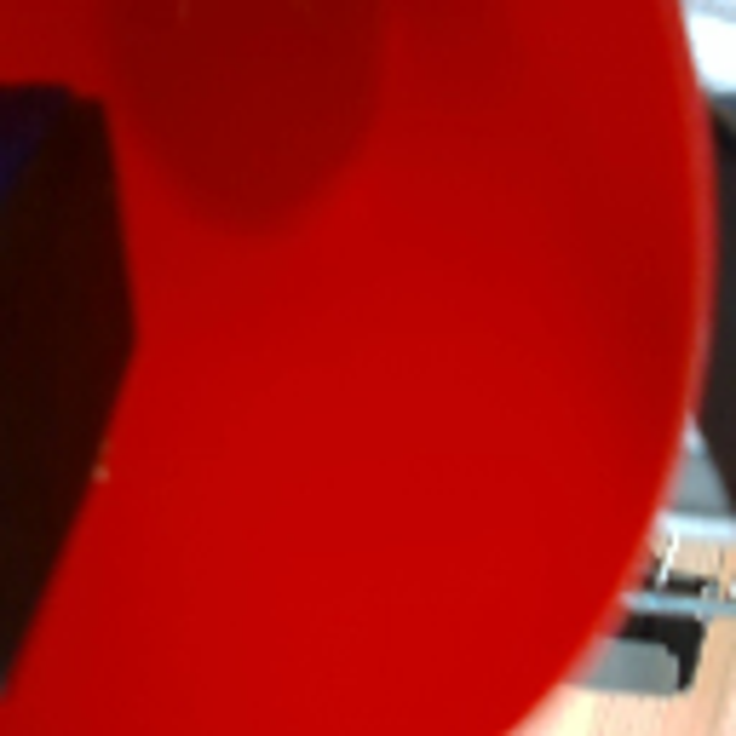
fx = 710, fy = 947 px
> What is the direct line distance between the surface at [681, 635] and the surface at [710, 687]?
8.8 cm
> What is the direct line distance between the surface at [635, 710] and the surface at [652, 646]?
7.9 cm
> What depth would a depth sensor at the camera report for the surface at [710, 687]?
31.2 cm
> quick check: the surface at [635, 710] or the surface at [681, 635] closer to cam?
the surface at [681, 635]
> Say the depth of the surface at [652, 646].
24.5 cm
